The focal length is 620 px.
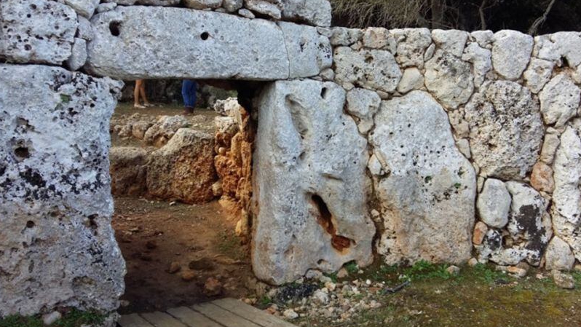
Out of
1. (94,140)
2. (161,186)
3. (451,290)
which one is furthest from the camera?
(161,186)

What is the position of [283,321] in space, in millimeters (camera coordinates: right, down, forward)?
(-48, 1094, 4357)

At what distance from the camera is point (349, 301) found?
4.65 m

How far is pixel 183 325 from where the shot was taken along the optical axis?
169 inches

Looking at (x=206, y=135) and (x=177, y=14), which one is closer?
(x=177, y=14)

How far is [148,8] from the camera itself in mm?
4081

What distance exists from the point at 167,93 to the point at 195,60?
9182mm

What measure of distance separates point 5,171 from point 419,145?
10.0 feet

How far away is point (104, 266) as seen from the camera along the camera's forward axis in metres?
4.02

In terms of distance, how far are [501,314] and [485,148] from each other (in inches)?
54.7

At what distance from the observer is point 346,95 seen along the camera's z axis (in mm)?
5025

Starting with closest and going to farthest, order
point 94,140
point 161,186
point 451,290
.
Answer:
point 94,140 → point 451,290 → point 161,186

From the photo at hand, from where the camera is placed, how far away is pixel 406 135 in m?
5.05

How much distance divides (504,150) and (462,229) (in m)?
0.72

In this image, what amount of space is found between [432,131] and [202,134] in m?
3.34

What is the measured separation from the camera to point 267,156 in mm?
4767

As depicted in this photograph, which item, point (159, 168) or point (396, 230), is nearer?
point (396, 230)

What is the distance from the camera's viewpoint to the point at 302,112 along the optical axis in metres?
4.80

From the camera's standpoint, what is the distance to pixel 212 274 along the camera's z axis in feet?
18.0

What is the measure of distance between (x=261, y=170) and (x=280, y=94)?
0.64 m

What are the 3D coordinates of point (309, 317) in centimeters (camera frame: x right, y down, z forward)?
(13, 110, 451)

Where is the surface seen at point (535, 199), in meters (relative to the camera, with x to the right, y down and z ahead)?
(1.99, 0.29, 5.06)
